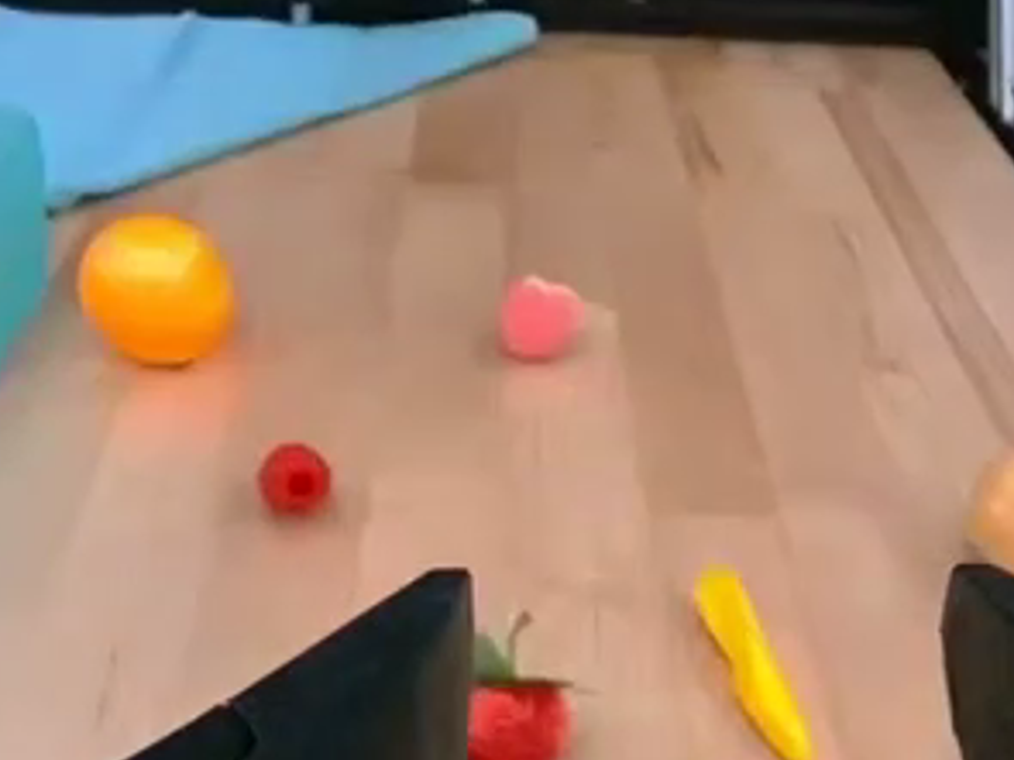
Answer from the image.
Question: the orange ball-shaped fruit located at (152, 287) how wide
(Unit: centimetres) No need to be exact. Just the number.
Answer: 6

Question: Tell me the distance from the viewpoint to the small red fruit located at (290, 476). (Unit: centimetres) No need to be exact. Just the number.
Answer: 36

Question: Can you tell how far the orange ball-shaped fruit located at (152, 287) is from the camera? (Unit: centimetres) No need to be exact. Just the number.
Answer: 40

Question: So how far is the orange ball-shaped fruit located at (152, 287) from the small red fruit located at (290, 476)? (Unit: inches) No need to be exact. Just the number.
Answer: 4

